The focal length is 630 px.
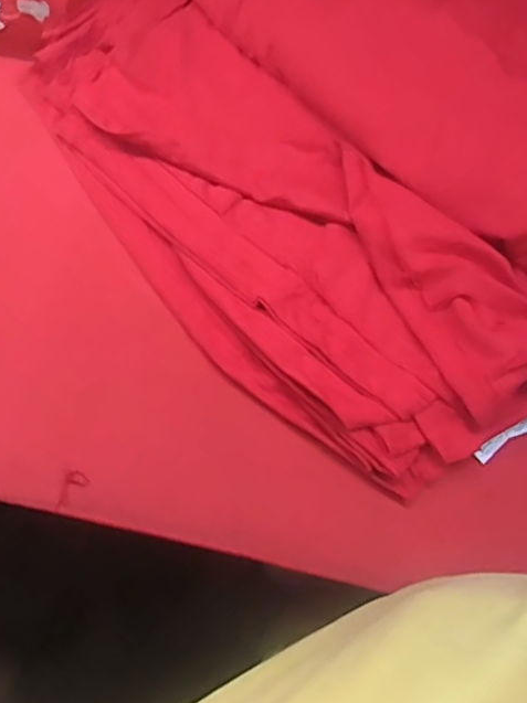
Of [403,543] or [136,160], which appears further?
[136,160]

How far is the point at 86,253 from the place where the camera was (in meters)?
0.564

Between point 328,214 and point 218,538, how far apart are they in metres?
0.285

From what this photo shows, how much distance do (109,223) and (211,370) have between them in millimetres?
166

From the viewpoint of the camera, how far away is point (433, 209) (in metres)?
0.528

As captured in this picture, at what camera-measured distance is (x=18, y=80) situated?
0.612 meters

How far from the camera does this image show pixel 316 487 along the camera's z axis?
51.0 cm

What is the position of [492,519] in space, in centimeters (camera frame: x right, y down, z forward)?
(18.1, 13.2, 50.6)

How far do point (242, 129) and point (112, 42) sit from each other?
0.513 ft

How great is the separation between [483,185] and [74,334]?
0.374m

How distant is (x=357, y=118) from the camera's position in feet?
1.845

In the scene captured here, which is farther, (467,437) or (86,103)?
(86,103)

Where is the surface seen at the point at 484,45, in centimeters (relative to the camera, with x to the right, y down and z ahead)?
(20.2, -27.9, 55.9)

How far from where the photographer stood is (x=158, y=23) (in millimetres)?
612

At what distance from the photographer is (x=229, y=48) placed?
0.607 m

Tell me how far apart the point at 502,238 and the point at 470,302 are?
0.203ft

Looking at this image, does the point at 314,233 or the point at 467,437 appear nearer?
the point at 467,437

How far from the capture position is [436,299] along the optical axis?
509mm

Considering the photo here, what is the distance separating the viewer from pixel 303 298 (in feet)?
1.755

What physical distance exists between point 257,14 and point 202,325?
0.298 m

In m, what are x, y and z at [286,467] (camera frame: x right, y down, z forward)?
(0.019, 0.093, 0.514)
